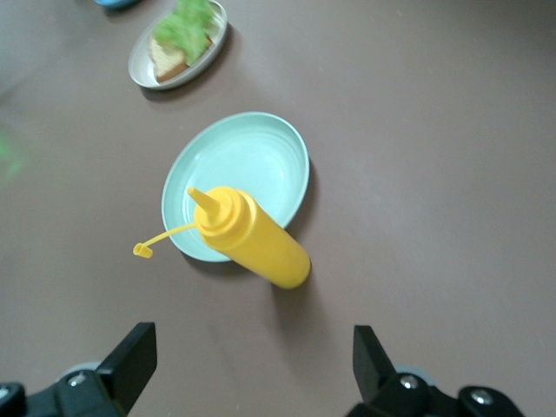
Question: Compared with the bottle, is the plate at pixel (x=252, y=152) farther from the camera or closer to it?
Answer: Farther

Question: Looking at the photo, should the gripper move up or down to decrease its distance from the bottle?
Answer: Up

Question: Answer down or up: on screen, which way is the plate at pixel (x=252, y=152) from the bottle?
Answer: Up

